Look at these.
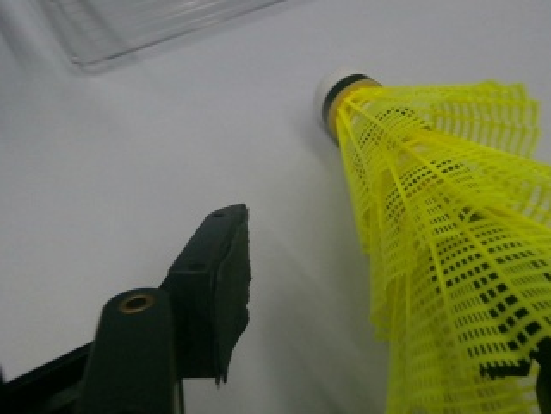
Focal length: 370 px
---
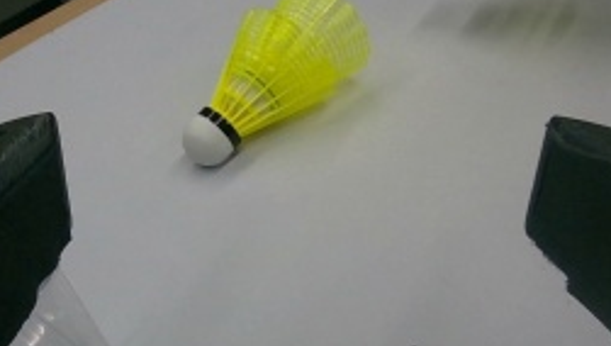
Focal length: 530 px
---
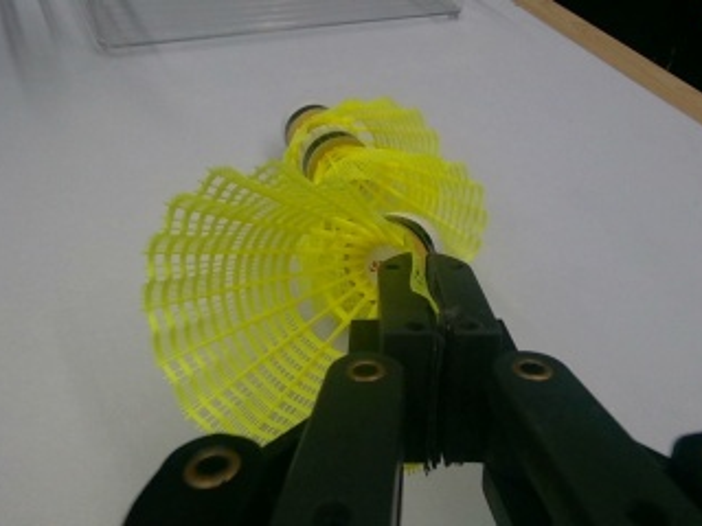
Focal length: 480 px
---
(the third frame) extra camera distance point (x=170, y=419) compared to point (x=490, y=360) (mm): 58
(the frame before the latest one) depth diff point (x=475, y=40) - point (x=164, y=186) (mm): 75
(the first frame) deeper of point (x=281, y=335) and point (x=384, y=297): point (x=281, y=335)
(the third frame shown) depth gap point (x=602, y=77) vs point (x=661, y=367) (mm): 153
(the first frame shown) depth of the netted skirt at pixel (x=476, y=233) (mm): 71
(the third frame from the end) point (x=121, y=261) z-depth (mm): 127
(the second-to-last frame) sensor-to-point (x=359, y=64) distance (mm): 296
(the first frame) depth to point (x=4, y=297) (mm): 121
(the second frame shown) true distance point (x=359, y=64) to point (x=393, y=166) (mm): 71
